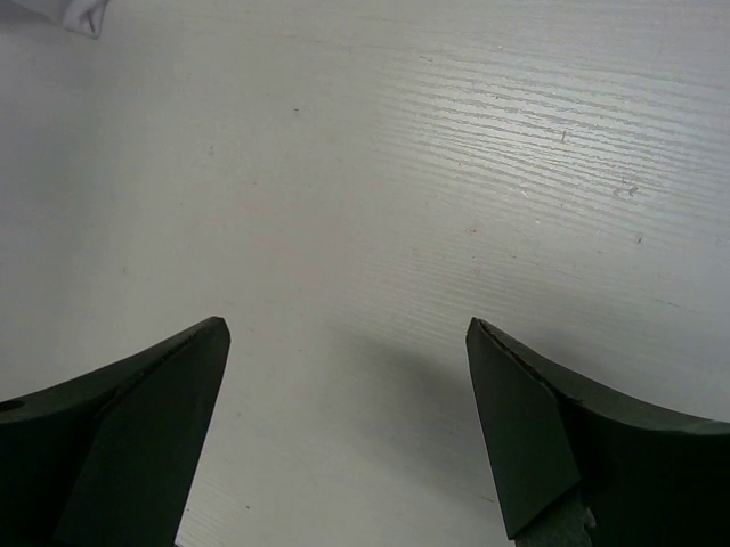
What's the distance from my viewpoint to the point at x=119, y=326 (centimeters)? Roughly is fine.
=> 35 cm
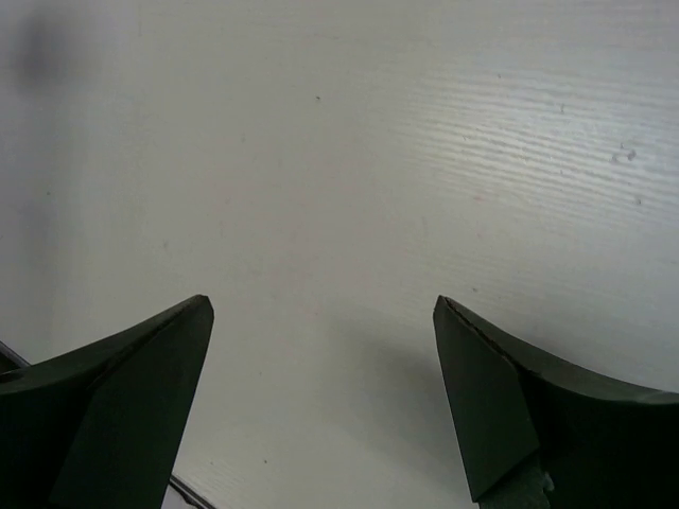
What's the distance from my viewpoint to the point at x=486, y=398 (centimeters)? Roughly is fine.
=> 10 cm
